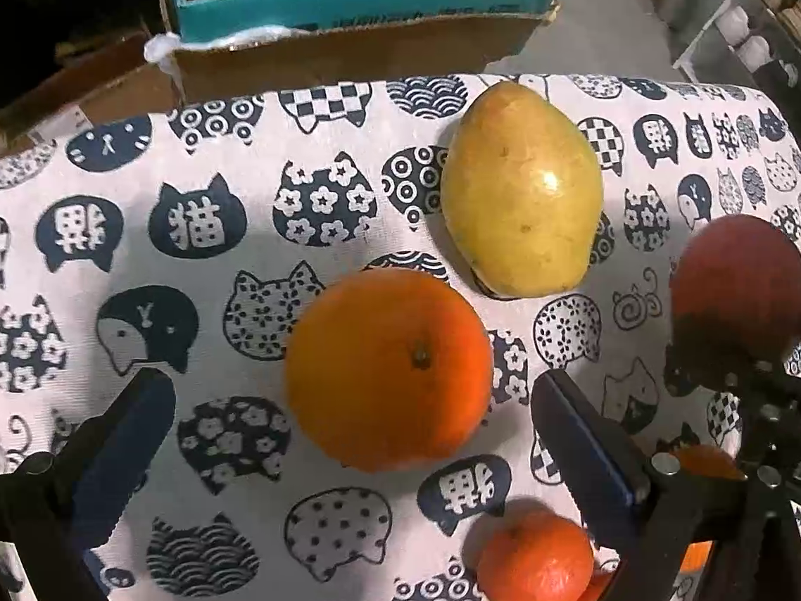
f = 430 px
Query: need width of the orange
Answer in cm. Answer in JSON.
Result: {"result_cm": 6.2}
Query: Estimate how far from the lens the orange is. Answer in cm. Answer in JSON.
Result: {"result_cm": 10.9}
